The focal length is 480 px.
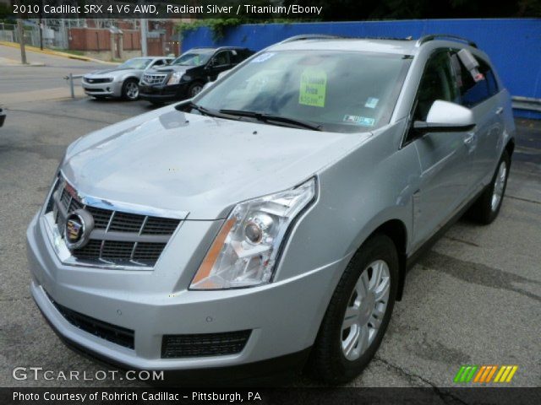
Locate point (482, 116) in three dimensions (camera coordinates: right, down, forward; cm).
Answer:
(174, -71, 397)

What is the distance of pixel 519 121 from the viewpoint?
36.9 feet

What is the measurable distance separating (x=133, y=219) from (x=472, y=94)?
3055 mm

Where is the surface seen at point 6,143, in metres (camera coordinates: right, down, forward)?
(-4.42, -1.00, 8.08)

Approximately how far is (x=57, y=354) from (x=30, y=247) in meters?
0.66

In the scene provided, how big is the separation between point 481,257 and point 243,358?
2.92 m

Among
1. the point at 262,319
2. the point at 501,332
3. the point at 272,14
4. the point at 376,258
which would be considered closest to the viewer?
the point at 262,319

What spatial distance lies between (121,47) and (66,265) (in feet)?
184

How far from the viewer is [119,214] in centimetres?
206

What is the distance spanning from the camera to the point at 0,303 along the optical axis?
10.4ft

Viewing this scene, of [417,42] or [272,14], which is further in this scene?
[272,14]

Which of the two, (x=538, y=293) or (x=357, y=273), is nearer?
(x=357, y=273)

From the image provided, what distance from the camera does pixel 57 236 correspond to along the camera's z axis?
2.32m

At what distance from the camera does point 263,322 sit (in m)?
1.93

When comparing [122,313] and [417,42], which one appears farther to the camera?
[417,42]

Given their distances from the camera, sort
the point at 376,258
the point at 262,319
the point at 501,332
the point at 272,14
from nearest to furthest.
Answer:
the point at 262,319 → the point at 376,258 → the point at 501,332 → the point at 272,14

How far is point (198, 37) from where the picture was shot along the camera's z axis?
74.3 ft

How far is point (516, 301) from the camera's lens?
135 inches

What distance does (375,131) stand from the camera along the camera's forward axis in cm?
262

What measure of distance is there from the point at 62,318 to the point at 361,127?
1.83 meters

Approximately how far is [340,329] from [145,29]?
78.7 feet

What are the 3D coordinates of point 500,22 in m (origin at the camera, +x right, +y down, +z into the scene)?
(5.62, -4.42, 11.82)

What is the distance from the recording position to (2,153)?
7266 mm
